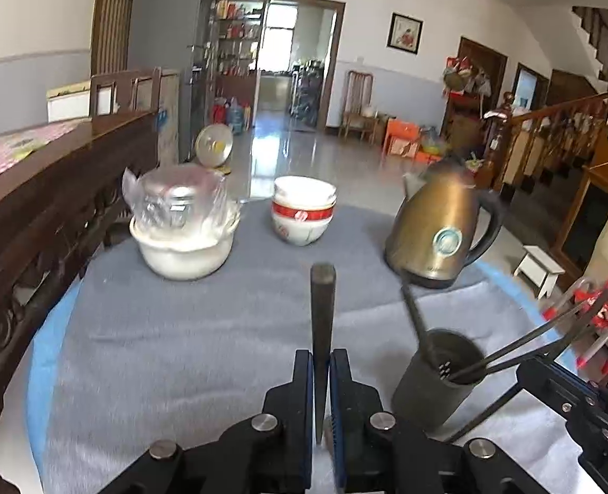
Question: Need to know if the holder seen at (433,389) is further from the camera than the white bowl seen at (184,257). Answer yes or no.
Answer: no

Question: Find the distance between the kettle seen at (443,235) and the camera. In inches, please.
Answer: I'd say 19.9 inches.

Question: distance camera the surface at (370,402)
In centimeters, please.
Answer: Roughly 10.1 centimeters.

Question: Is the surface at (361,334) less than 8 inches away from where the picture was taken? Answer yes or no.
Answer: no

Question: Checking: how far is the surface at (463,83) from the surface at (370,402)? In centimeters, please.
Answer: Approximately 543.9 centimeters.

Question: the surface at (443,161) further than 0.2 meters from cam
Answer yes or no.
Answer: yes

